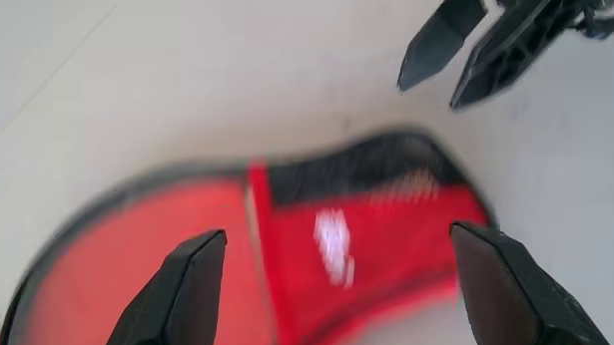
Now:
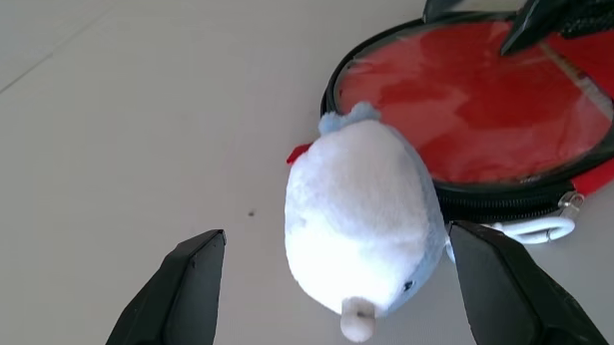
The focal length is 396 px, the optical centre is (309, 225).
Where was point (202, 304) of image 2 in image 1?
on the gripper
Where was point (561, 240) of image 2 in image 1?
out of view
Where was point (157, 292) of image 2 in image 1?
on the gripper
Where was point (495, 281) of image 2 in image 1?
on the gripper
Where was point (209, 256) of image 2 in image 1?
on the gripper
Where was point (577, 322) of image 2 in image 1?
on the gripper
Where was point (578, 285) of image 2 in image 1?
out of view
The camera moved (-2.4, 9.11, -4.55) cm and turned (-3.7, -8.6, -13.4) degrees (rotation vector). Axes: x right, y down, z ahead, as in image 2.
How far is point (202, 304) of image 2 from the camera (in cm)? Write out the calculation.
In image 1: it moves with the camera, so can't triangulate
Depth by eye ~ 10.1 cm
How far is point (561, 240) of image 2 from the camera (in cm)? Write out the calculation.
In image 1: out of view, so can't triangulate
Depth by eye ~ 20.2 cm
